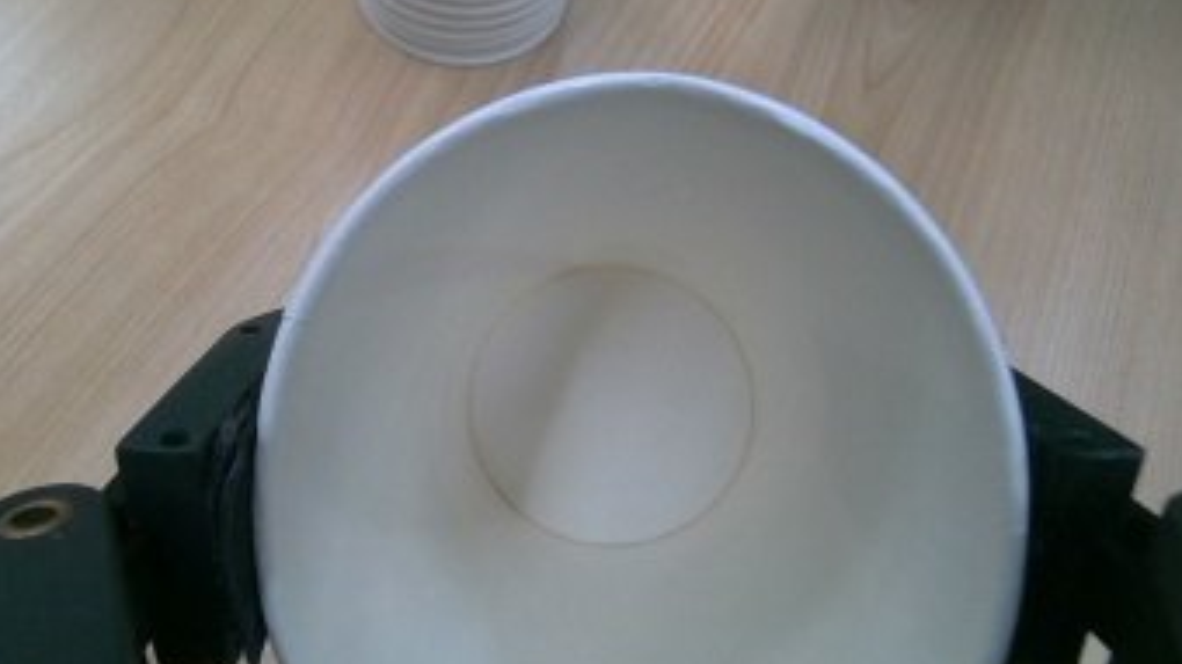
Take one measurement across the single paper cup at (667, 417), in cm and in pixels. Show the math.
Real size ~ 7.2 cm
Opposite edges: (262, 417), (1020, 417)
Size in pixels = 1020 - 262 = 758 px
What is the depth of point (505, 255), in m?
0.10
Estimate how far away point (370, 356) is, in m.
0.09
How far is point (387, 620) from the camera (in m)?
0.08
